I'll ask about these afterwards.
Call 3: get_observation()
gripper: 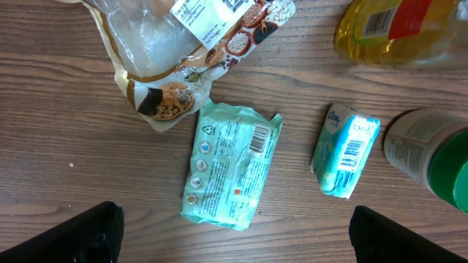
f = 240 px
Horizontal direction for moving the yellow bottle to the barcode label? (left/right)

Left.

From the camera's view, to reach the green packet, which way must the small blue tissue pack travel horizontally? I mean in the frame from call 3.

Left.

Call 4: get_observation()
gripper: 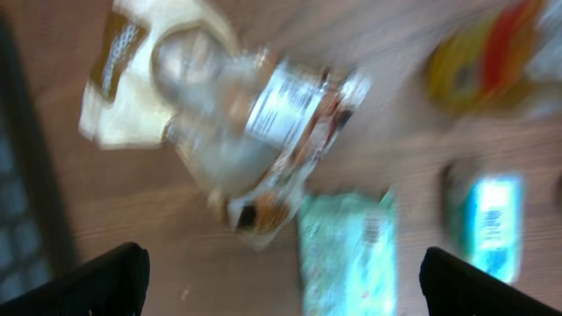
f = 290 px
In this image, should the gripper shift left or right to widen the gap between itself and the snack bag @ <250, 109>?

Right.

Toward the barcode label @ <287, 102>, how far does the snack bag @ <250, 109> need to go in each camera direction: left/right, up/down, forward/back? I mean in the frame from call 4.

27 millimetres to the right / 4 millimetres up / 6 millimetres back.

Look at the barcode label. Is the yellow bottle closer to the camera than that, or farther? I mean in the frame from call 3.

Closer.

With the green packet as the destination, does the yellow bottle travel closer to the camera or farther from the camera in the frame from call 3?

Farther.

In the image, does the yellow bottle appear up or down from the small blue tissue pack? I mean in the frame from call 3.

Up.

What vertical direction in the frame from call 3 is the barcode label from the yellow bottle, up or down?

Down.

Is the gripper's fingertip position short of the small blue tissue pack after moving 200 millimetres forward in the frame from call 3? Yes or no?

No.

